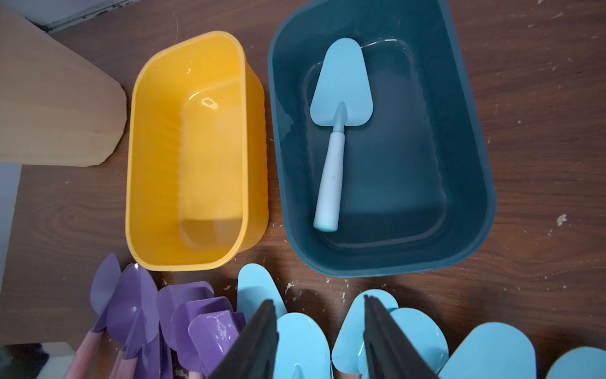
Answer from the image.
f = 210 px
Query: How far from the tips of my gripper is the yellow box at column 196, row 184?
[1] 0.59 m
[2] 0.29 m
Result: 2
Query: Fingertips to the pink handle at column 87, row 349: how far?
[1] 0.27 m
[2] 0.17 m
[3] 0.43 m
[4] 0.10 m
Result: 3
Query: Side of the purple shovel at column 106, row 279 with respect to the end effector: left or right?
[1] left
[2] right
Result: 1
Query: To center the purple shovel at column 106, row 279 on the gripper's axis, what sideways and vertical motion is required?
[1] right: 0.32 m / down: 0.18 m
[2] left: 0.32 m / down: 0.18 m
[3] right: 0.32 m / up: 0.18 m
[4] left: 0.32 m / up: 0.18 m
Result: 2
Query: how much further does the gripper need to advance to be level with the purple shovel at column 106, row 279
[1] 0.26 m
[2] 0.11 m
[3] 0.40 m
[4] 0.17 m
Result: 4
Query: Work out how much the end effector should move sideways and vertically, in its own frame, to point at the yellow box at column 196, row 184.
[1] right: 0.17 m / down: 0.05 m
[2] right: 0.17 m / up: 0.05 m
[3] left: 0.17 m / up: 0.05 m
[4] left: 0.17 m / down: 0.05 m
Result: 4
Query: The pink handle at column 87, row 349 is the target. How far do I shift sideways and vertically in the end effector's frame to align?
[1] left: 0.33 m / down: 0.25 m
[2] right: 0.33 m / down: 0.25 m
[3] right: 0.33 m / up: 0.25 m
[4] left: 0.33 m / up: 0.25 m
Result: 1
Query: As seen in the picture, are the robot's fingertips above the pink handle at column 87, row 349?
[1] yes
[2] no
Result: 1
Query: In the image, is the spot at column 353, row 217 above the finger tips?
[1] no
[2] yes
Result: 2
